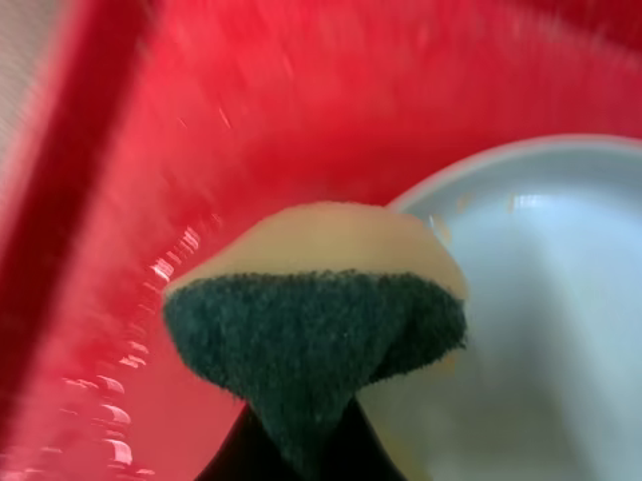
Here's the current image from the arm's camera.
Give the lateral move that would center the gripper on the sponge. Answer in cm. Right 0.3 centimeters.
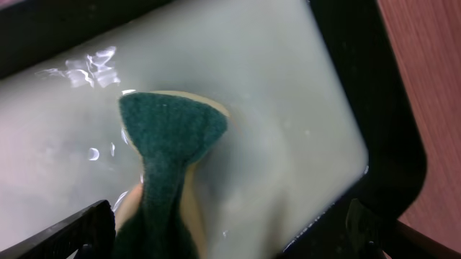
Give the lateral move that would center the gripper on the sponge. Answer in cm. Left 2.2 centimeters.
